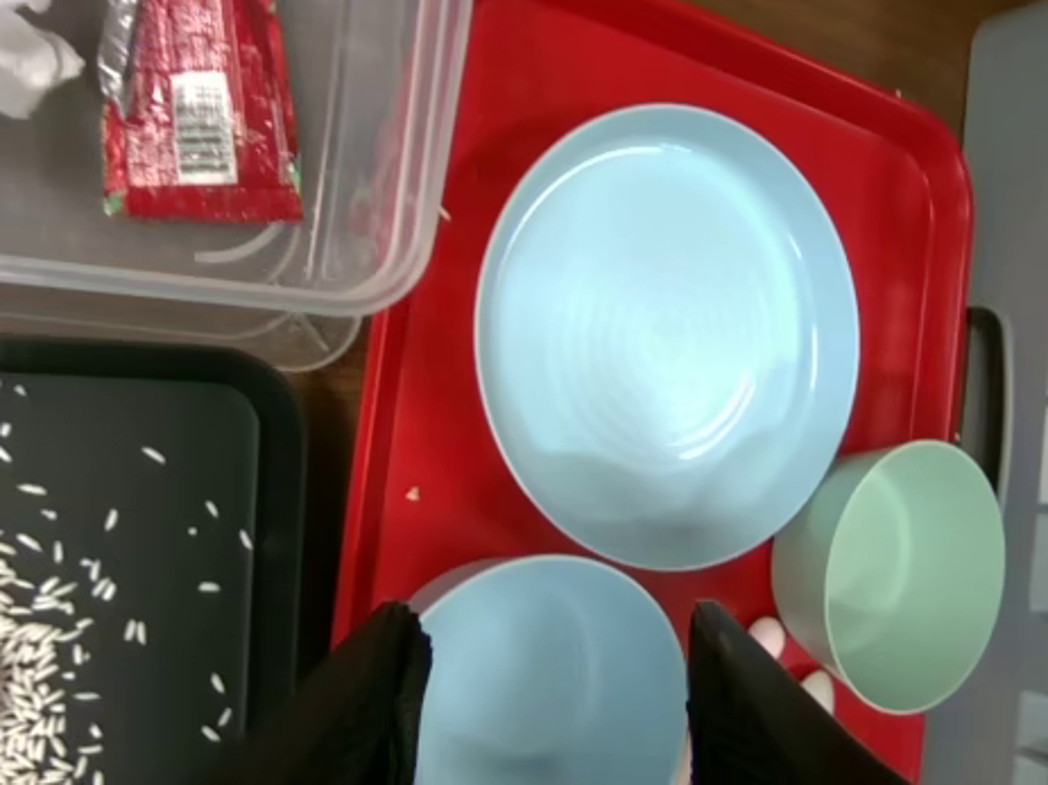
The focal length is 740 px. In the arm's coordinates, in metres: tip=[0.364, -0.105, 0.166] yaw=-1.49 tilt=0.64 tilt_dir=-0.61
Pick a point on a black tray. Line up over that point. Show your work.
Black tray: pixel (191, 401)
Going straight down, the gripper lands at: (332, 486)
Error right in the image ~ -0.045 m
Error up in the image ~ 0.030 m
Image right, in the arm's axes = (cos(yaw), sin(yaw)) = (cos(-1.49), sin(-1.49)) = (0.081, -0.997)
Image up, in the arm's axes = (-sin(yaw), cos(yaw)) = (0.997, 0.081)
Move = error right * image right + error up * image up = -0.045 * (0.081, -0.997) + 0.030 * (0.997, 0.081) = (0.026, 0.047) m
New position = tip + move = (0.364, -0.105) + (0.026, 0.047) = (0.390, -0.058) m
Length of the move = sqrt(0.026**2 + 0.047**2) = 0.054 m
Already lined up (within 0.02 m)? 0.054 >= 0.02, so no
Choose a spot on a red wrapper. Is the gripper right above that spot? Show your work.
Red wrapper: pixel (202, 161)
Going straight down, the gripper lands at: (332, 486)
Error right in the image ~ -0.043 m
Error up in the image ~ 0.103 m
Image right, in the arm's axes = (cos(yaw), sin(yaw)) = (cos(-1.49), sin(-1.49)) = (0.081, -0.997)
Image up, in the arm's axes = (-sin(yaw), cos(yaw)) = (0.997, 0.081)
Move = error right * image right + error up * image up = -0.043 * (0.081, -0.997) + 0.103 * (0.997, 0.081) = (0.099, 0.051) m
New position = tip + move = (0.364, -0.105) + (0.099, 0.051) = (0.463, -0.054) m
Length of the move = sqrt(0.099**2 + 0.051**2) = 0.111 m
Lined up (within 0.02 m)? 0.111 >= 0.02, so no
